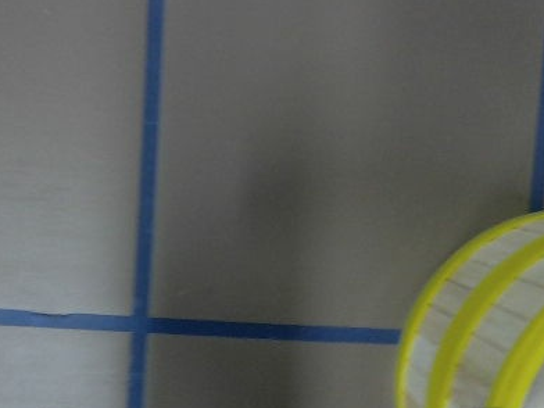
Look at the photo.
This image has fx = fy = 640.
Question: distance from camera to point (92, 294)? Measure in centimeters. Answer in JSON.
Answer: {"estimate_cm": 38}

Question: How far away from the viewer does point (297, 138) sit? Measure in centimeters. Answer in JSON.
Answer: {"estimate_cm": 39}

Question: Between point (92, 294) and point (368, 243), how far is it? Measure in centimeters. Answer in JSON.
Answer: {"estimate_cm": 17}

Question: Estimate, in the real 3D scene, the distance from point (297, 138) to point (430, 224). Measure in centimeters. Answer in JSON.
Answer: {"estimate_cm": 10}

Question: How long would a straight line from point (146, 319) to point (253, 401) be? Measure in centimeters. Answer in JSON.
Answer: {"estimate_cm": 8}

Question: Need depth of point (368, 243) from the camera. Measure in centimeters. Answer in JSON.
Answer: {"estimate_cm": 40}

